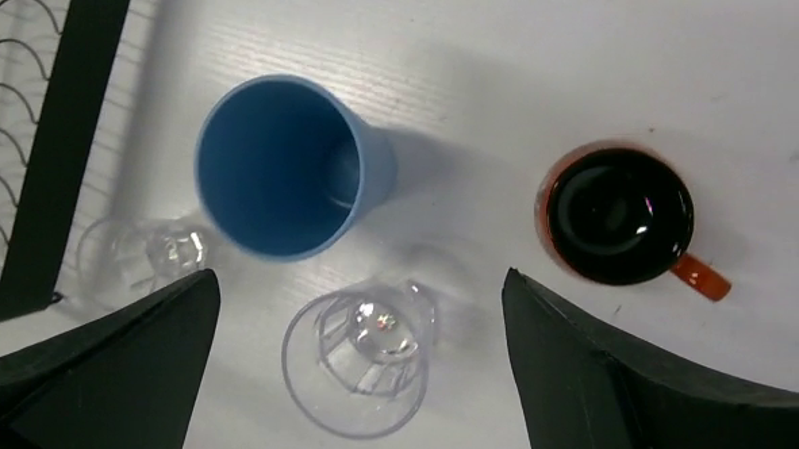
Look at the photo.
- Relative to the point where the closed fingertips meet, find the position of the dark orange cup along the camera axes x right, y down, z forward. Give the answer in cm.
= (14.7, -2.4, 16.6)
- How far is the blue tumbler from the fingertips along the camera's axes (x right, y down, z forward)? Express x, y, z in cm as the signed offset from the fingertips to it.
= (-4.8, -5.1, 18.9)
